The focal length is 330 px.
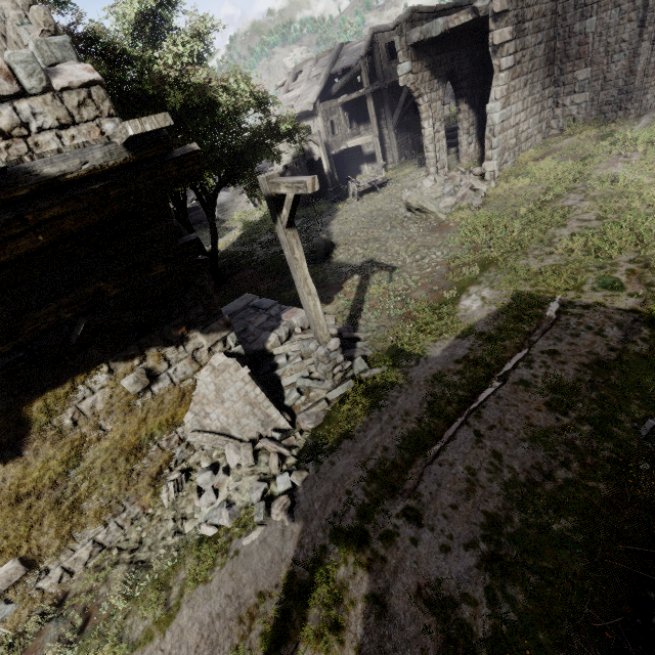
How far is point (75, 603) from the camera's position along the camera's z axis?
19.2ft

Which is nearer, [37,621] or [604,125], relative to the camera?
[37,621]

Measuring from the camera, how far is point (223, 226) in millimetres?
32125

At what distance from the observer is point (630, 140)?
11.7 meters

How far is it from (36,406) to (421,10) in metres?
18.0

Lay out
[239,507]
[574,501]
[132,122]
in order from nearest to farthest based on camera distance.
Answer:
[132,122] → [574,501] → [239,507]

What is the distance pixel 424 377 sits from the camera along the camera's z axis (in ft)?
23.1

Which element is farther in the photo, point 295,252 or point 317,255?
point 317,255

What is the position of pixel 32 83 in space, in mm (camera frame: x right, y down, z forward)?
(-4004, -3310, 4441)

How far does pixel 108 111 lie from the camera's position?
16.6 feet

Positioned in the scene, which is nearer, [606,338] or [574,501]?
[574,501]

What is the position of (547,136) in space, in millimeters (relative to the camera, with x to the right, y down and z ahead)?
(10557, -9179, 15750)

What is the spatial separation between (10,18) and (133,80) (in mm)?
5143

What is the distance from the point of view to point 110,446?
241 inches

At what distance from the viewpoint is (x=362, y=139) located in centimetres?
2353

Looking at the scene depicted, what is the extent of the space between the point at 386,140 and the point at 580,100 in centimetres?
1310

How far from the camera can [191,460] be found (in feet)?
24.1

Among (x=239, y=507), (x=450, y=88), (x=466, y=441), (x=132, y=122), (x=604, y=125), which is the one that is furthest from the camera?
(x=450, y=88)

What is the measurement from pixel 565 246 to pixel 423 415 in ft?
21.6

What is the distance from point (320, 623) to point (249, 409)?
151 inches

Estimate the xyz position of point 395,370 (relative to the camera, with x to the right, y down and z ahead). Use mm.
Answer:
(1563, 999, 7520)

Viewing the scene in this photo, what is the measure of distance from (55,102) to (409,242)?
10534 millimetres

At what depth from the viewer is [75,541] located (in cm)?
605
